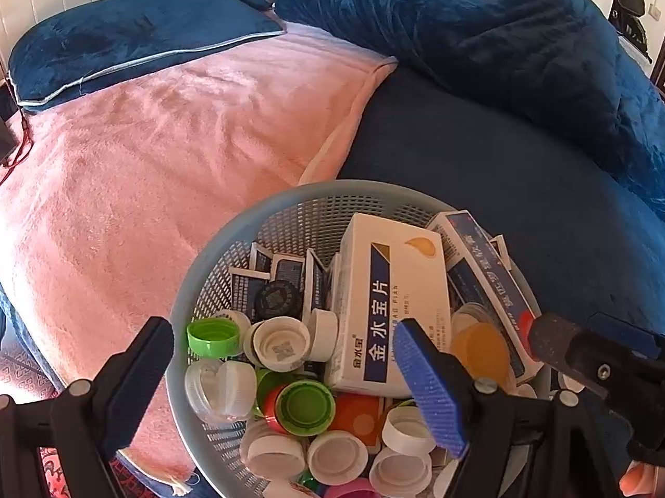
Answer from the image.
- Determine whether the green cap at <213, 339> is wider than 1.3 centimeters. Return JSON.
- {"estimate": true}
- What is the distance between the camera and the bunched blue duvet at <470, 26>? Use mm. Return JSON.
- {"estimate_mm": 482}
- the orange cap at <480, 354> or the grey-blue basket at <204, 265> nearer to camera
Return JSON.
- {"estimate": "orange cap"}
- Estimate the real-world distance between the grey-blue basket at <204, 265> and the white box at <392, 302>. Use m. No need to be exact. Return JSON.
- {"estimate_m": 0.12}
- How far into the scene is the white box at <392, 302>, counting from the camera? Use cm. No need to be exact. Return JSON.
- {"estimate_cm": 16}
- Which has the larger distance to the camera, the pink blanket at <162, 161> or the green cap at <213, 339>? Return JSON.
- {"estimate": "pink blanket"}
